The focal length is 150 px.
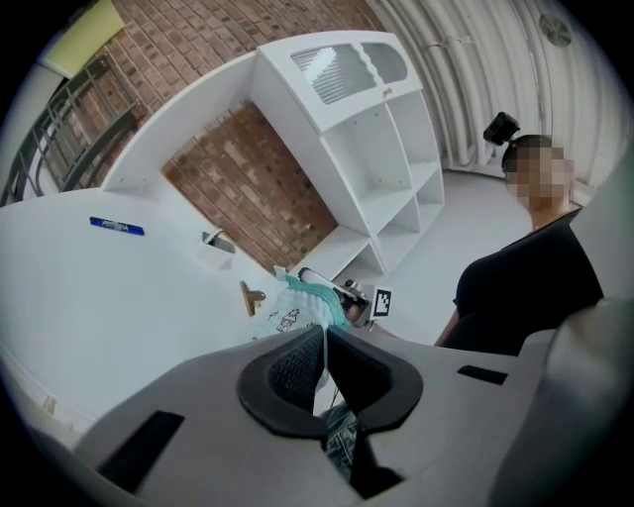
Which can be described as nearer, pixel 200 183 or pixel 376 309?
pixel 376 309

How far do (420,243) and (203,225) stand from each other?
1265 mm

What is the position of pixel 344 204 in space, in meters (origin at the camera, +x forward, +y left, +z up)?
(0.556, -0.090, 0.187)

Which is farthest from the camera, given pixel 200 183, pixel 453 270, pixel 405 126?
pixel 453 270

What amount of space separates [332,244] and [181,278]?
1.881ft

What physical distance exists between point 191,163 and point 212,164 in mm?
86

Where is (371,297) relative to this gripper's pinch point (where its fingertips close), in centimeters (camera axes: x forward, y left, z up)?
(14.4, -8.3, -2.6)

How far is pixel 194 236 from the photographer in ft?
1.414

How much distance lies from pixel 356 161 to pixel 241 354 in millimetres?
836

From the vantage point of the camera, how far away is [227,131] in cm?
44.1

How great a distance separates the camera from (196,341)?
0.208m

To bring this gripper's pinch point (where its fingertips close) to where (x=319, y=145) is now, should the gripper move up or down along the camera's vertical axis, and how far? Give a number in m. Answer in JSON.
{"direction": "up", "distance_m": 0.363}

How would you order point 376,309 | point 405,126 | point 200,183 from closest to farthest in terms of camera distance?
point 376,309
point 200,183
point 405,126

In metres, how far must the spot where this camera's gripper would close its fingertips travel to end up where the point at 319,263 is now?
0.539

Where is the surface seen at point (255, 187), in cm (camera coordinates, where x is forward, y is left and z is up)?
(59.0, 28.5, 28.5)

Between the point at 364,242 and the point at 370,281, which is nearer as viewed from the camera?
the point at 364,242

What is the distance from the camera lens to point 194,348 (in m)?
0.191

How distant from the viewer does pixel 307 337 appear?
88 millimetres

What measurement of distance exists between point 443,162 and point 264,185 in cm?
168.8

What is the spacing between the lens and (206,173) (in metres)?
0.475

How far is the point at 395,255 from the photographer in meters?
0.785

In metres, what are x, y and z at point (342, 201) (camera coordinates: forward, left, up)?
(0.550, -0.082, 0.197)

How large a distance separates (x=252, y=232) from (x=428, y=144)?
102.7cm

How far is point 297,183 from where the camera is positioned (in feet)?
2.198

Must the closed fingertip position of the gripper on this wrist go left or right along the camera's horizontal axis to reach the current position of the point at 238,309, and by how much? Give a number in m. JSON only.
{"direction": "left", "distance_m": 0.263}

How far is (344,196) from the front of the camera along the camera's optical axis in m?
0.508

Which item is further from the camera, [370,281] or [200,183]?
[370,281]
